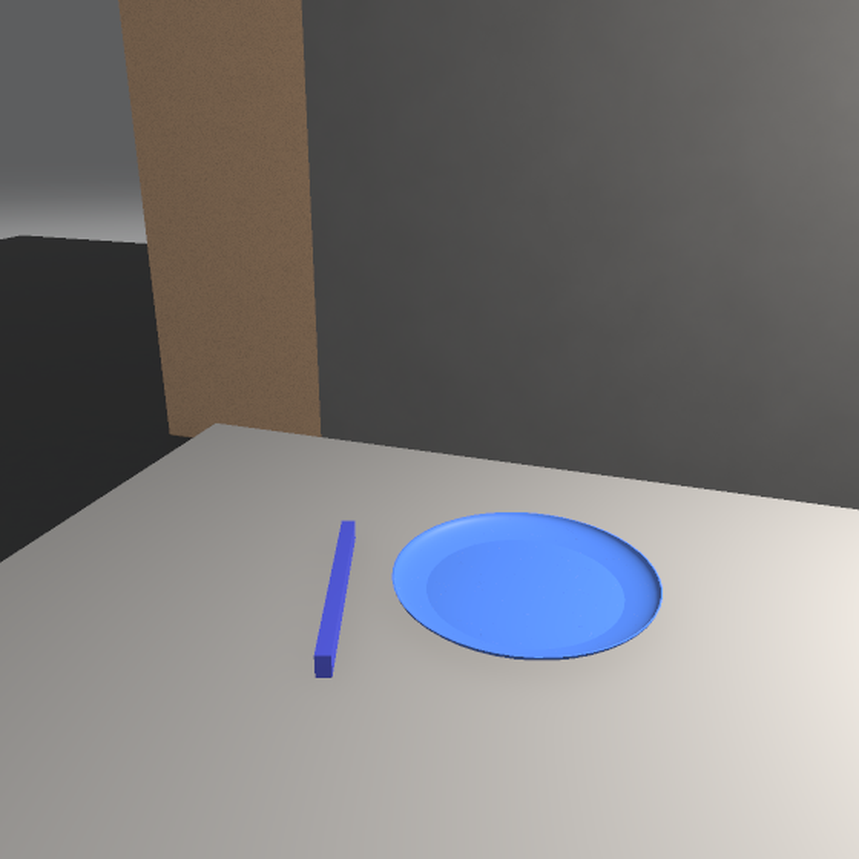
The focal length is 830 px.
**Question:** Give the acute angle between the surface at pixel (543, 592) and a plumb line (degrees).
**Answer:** 90°.

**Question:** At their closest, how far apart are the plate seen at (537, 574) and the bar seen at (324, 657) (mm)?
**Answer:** 30 mm.

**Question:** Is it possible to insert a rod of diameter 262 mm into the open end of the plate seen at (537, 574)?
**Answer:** No.

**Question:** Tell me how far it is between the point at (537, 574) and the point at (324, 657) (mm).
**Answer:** 168 mm.

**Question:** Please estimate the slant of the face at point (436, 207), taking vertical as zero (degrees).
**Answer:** 0°.

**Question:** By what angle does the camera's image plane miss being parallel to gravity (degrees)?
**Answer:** 22°.

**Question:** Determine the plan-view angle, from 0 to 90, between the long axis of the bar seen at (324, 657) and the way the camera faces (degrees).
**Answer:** 0°.

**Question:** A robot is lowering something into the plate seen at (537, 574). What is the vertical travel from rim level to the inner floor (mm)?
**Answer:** 11 mm.

